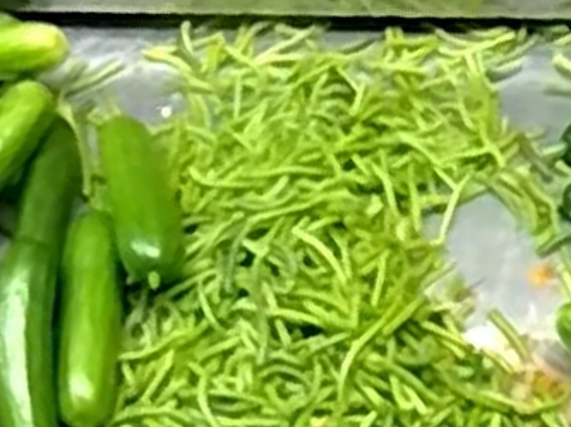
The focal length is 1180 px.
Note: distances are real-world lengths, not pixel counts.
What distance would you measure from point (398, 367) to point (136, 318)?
13.2 centimetres

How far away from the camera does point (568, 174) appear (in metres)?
0.601

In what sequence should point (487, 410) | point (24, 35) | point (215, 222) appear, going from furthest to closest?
1. point (24, 35)
2. point (215, 222)
3. point (487, 410)

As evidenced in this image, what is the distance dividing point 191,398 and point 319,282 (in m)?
0.081

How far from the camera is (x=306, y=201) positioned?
1.843 ft

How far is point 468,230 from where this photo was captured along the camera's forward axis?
58.4 cm

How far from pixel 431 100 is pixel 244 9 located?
0.125 m

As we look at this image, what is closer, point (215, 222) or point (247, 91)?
point (215, 222)

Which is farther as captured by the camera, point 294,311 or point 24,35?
point 24,35

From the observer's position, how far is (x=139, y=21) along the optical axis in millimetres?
674

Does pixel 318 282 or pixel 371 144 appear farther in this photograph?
pixel 371 144

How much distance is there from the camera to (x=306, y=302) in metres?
0.526

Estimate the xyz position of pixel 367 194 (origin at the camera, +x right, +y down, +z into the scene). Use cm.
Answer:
(4.1, -0.9, 58.1)

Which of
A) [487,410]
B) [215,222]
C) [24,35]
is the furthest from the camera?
[24,35]

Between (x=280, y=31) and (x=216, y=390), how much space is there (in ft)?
0.803

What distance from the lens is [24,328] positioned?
1.681 feet

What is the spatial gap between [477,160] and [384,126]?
52 mm

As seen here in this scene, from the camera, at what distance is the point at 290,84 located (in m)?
0.643

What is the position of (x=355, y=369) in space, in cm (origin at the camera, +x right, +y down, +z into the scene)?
(3.0, 6.7, 50.1)

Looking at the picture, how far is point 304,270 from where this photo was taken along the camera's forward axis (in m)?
0.544

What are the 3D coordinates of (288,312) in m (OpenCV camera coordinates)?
(0.002, 0.044, 0.524)

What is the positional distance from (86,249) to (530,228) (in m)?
0.217

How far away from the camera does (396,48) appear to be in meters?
0.660
